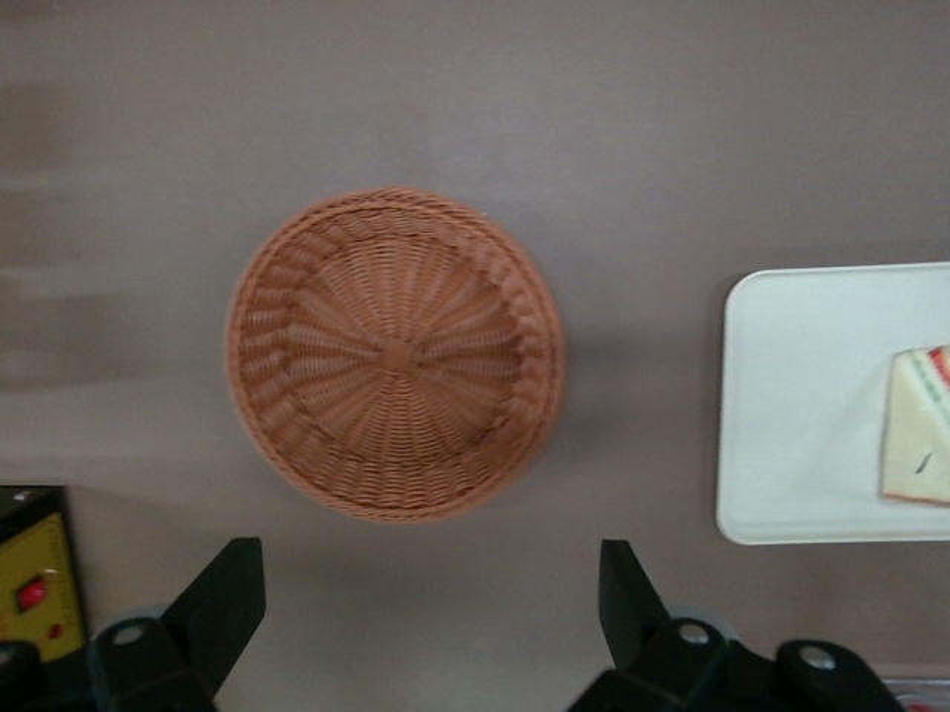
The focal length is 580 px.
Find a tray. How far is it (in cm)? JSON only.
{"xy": [802, 401], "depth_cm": 53.4}
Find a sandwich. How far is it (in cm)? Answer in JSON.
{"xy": [916, 430], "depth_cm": 53.5}
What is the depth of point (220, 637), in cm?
12.4
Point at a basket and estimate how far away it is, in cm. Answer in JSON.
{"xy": [394, 353], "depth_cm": 53.2}
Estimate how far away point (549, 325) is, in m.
0.473
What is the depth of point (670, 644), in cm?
10.1
